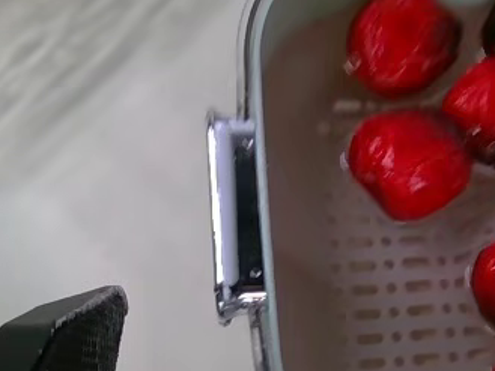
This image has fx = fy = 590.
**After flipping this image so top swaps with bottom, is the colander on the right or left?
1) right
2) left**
1

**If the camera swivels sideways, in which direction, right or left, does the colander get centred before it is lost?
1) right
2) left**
1

